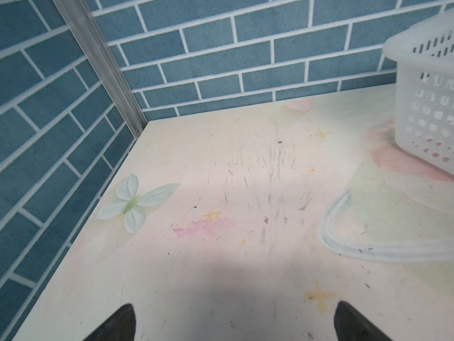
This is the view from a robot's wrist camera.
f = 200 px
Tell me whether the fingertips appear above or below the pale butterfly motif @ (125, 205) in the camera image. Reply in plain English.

In the camera image, the fingertips are below the pale butterfly motif @ (125, 205).

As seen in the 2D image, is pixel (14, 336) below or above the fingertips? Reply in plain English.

Pixel (14, 336) appears below the fingertips in the 2D image.

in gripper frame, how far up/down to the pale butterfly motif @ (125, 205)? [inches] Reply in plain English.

The up/down move of the end effector in its own frame that lines it up with the pale butterfly motif @ (125, 205) is 2.3 inches down.

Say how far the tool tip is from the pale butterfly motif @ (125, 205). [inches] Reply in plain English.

Right now, the pale butterfly motif @ (125, 205) is 9.8 inches from the gripper tips.

